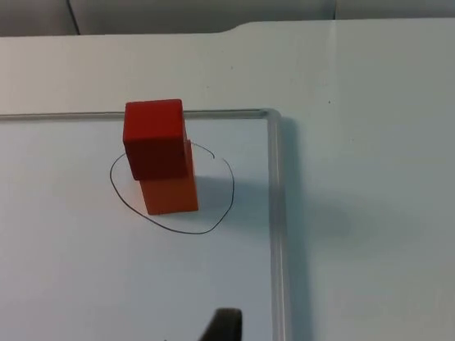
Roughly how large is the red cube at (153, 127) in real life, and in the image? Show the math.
Real span ≈ 6.8 cm
Edge pixels: (152, 100), (157, 179)
Span in the image = √((157 - 152)² + (179 - 100)²) = 79 px
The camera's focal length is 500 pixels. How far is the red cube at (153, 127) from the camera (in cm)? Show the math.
Depth = focal length · real span / span in the image = 500 · 6.8 / 79 = 43.0 cm
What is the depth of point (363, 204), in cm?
49.6
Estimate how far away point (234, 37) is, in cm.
71.0
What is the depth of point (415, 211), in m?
0.488
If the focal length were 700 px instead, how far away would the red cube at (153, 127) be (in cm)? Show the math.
Depth = focal length · real span / span in the image = 700 · 6.8 / 79 = 60.3 cm
